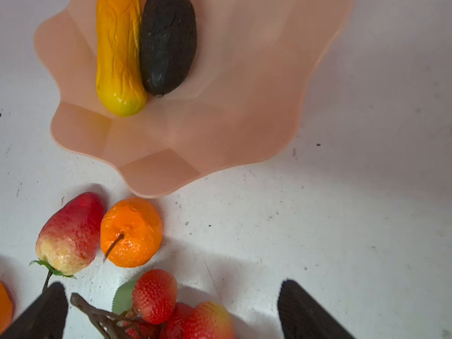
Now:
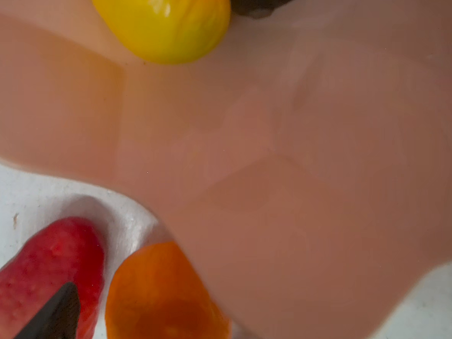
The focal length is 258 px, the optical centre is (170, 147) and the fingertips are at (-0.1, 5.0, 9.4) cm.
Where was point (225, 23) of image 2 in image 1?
[142, 100]
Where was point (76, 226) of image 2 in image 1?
[90, 195]
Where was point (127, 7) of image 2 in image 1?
[108, 98]
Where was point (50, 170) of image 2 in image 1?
[81, 153]
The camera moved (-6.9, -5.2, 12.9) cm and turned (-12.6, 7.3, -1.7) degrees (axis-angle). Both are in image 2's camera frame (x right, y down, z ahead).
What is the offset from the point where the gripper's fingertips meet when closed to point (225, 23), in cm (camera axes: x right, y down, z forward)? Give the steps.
Match in image 1: (142, 100)
Lens distortion: small
Without the rotation = (142, 100) rotated by (12.6, -7.3, 1.7) degrees = (107, 35)
Shift in x = 107 - 225 = -118 px
Pixels from centre = 107 - 170 = -63 px
Depth = (focal length * move right - pixels from centre * move ahead) / shift = (258 * (-6.9) - (-63) * 12.9) / (-118) = (-1780.2 - (-812.7)) / (-118) = -967.5 / (-118) = 8.2 cm
Right of the camera ~ 1.8 cm
Down from the camera ~ -3.7 cm
Offset = (right, down, depth) - fingertips = (1.8, -3.7, 8.2) - (-0.1, 5.0, 9.4) = (1.9, -8.7, -1.2) cm
Is that point where the fingertips would close? no
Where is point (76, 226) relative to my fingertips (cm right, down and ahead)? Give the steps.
Match in image 1: (90, 195)
Lens distortion: small
Without the rotation = (90, 195) rotated by (12.6, -7.3, 1.7) degrees = (53, 136)
Shift in y = 136 - 226 = -90 px
Pixels from centre = 136 - 147 = -11 px
Depth = (focal length * move down - pixels from centre * move ahead) / shift = (258 * (-5.2) - (-11) * 12.9) / (-90) = (-1341.6 - (-141.9)) / (-90) = -1199.7 / (-90) = 13.3 cm
Right of the camera ~ -4.8 cm
Down from the camera ~ 3.8 cm
Offset = (right, down, depth) - fingertips = (-4.8, 3.8, 13.3) - (-0.1, 5.0, 9.4) = (-4.7, -1.2, 3.9) cm
Is that point where the fingertips would close? no
